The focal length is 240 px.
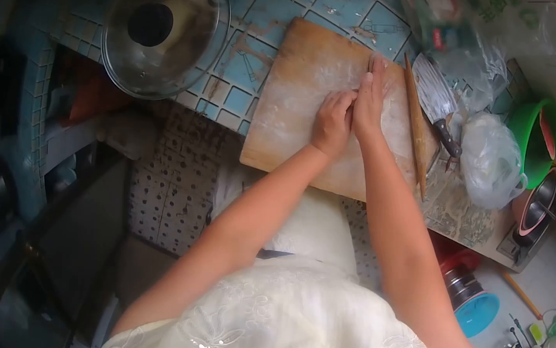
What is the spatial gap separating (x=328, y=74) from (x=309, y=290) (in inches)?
13.92

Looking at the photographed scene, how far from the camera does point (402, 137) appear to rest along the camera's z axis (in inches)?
17.64

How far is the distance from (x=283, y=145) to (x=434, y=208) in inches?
18.09

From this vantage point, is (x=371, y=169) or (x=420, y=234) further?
(x=371, y=169)

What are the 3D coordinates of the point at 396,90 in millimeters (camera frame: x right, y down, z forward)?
(230, -166, 411)

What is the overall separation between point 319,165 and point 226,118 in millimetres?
209

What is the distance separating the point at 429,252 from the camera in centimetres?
27.7

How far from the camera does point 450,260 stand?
1.118 m

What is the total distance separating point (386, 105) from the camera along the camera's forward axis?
419mm

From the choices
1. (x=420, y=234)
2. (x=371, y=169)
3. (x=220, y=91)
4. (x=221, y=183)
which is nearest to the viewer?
(x=420, y=234)

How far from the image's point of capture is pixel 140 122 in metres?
1.029

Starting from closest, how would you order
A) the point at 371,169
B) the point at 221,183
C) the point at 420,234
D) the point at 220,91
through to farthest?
the point at 420,234 → the point at 371,169 → the point at 220,91 → the point at 221,183

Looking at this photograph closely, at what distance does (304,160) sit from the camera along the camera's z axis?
37.9 cm

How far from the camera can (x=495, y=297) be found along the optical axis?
895 millimetres

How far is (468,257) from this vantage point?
107.8cm

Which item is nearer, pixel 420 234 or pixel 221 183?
pixel 420 234

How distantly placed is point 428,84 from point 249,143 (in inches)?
15.23

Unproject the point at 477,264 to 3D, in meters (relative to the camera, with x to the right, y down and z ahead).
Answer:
(1.259, 0.610, 1.062)

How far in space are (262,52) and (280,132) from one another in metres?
0.157

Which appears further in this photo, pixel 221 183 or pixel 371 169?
pixel 221 183

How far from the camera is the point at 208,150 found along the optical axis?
1.287m

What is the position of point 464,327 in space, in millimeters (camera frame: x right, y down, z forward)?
(1140, 1013, 940)

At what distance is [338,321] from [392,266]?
138mm
